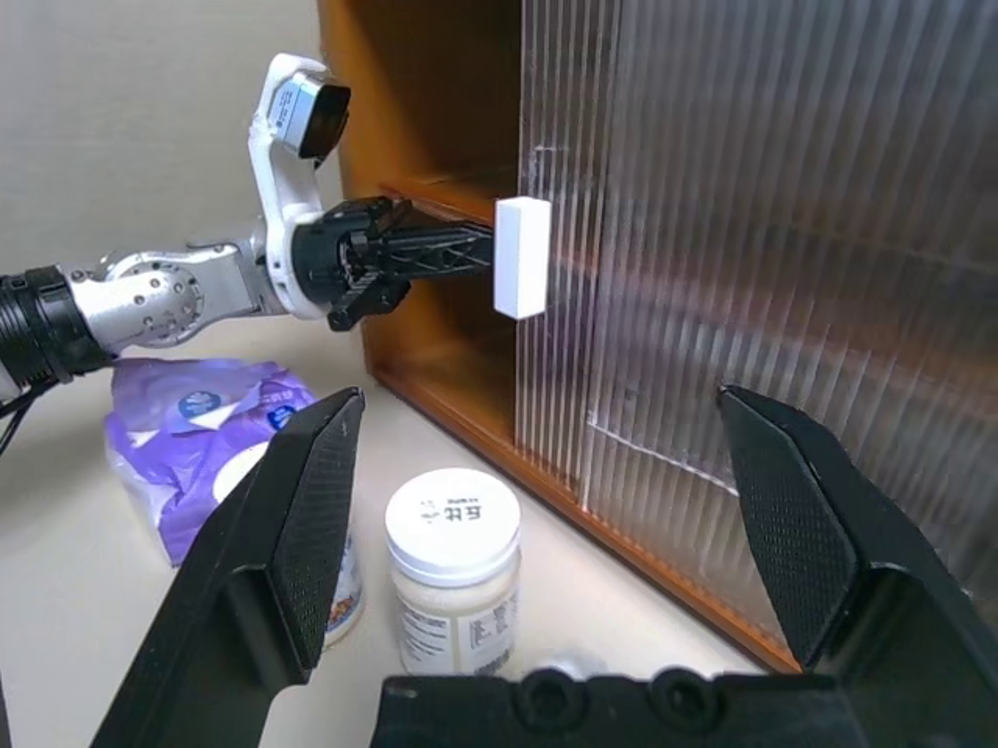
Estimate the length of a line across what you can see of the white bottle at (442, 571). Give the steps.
Actual size ~ 4.5 cm
Edges: (392, 571), (518, 571)
Size in the image = 518 - 392 = 126 px
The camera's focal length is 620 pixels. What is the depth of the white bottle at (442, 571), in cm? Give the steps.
Depth = focal length * actual size / size in the image = 620 * 4.5 / 126 = 22.1 cm
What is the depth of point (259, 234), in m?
0.338
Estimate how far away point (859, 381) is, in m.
0.188
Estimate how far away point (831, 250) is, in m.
0.181
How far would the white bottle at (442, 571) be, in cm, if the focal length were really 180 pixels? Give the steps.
Depth = focal length * actual size / size in the image = 180 * 4.5 / 126 = 6.4 cm
